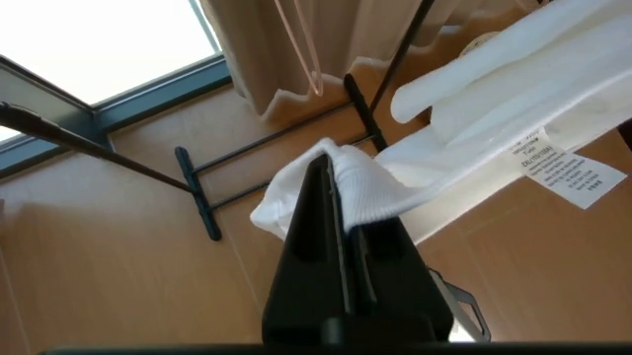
**Estimate depth: the spot at (71, 104). No need to be exact.**
1.1 m

**I'm wondering how far the spot at (401, 26) is from the spot at (71, 104). No need to be exact.**
1.2 m

**Which one is less deep in the scene, the spot at (132, 31) or the spot at (170, 190)?**
the spot at (132, 31)

**Checking: how far is the spot at (154, 214) from my camera right now? No need to be exact.**
1.2 m

**Could you estimate how far the spot at (84, 204) is from the camera? No need to be exact.**
1.2 m

**Depth of the spot at (401, 26) from the viewer? No need to be exact.**
1.2 m

**What is the depth value of the spot at (259, 185)? No need to be exact.**
1.3 m

**Work out how far the spot at (154, 214) is from the spot at (132, 31). No need to be exact.**
0.6 m

